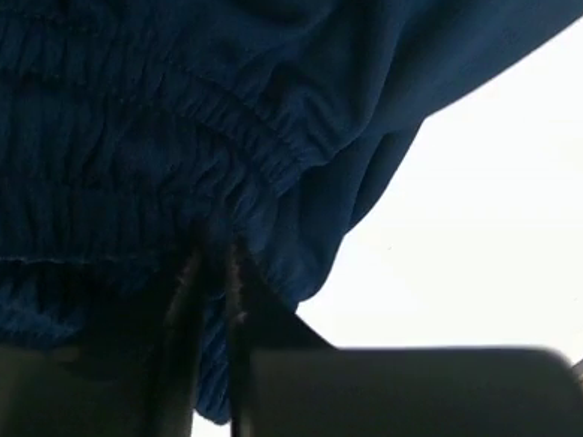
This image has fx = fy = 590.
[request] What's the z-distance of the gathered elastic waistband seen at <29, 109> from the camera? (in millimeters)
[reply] 108 millimeters
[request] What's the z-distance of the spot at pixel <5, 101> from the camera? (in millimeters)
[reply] 105 millimeters
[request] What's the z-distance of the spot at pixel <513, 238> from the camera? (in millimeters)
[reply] 251 millimeters
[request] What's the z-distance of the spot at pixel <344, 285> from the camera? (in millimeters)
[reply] 230 millimeters
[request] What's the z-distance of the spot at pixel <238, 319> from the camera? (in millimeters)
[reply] 91 millimeters
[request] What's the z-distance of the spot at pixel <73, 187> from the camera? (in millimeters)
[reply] 113 millimeters
